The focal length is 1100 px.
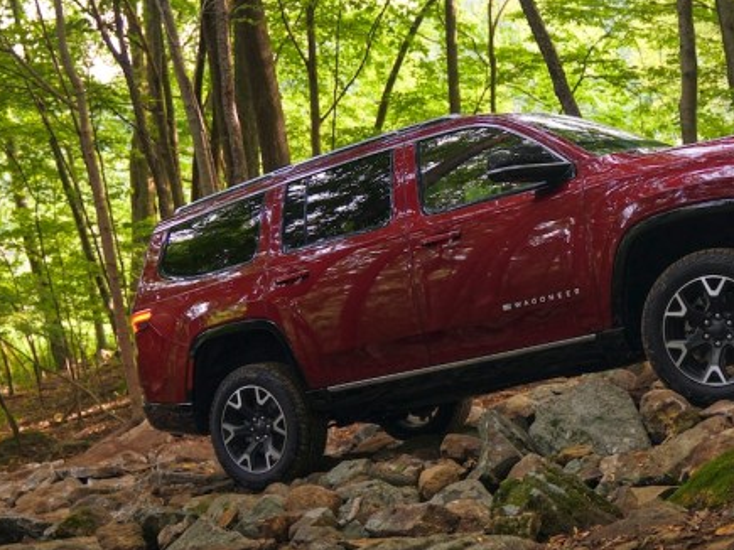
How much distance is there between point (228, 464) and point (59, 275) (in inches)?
477

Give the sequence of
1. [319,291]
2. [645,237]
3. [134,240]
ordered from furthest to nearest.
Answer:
[134,240]
[319,291]
[645,237]

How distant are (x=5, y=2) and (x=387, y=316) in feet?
35.4

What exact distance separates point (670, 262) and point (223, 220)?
133 inches

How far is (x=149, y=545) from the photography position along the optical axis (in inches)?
268

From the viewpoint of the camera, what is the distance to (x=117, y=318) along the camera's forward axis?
14779mm

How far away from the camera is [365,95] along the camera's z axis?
20107mm

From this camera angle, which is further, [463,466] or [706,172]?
[463,466]

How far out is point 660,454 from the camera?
581 centimetres

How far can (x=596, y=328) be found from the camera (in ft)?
21.0

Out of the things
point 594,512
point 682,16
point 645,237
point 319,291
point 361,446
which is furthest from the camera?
point 682,16

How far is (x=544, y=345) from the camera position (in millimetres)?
6601

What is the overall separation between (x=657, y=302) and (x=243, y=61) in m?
8.24

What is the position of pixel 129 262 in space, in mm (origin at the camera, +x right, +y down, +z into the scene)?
(-4039, -223, 19758)

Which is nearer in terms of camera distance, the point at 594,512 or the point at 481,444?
the point at 594,512

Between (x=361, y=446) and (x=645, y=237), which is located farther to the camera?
(x=361, y=446)

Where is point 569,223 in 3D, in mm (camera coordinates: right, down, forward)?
(1192, -303, 6409)

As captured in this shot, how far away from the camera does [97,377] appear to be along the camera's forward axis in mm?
25079

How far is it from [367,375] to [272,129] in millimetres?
6132

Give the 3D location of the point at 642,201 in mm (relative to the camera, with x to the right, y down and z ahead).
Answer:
(1570, -420, 6166)

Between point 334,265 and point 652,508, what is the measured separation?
3.14 meters

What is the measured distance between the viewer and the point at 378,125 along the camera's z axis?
18083 mm

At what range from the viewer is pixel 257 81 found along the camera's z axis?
42.9 feet
